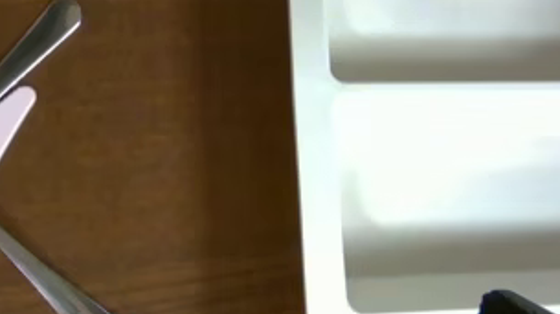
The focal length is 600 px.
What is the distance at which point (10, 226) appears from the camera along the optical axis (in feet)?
0.912

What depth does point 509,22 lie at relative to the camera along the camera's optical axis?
362mm

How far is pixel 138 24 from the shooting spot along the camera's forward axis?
1.013ft

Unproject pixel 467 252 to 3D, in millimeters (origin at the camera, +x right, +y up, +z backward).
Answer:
(96, -49, -333)

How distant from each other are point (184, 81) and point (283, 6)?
7.1 cm

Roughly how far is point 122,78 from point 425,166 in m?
0.168

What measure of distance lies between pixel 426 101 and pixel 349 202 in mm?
66

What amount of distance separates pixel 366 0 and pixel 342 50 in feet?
0.112

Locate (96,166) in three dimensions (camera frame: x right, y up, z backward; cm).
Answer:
(-9.3, -0.5, -29.2)

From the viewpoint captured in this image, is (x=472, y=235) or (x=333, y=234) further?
(x=472, y=235)

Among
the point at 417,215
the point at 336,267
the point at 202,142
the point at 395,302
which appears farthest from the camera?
the point at 417,215

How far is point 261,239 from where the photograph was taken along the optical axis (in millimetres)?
307

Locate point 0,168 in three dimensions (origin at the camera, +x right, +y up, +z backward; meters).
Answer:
(-0.138, -0.006, -0.281)

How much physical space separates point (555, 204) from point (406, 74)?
107mm

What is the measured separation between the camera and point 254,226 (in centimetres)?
30.7

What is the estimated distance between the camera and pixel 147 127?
0.302 meters

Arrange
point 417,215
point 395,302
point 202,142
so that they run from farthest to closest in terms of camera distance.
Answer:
point 417,215 → point 202,142 → point 395,302

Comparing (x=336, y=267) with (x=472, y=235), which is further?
(x=472, y=235)

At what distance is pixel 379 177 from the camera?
0.327 m

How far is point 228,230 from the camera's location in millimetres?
304

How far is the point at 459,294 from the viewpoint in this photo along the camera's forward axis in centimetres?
30.1

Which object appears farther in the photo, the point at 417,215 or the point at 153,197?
the point at 417,215

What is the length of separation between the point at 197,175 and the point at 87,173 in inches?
2.19
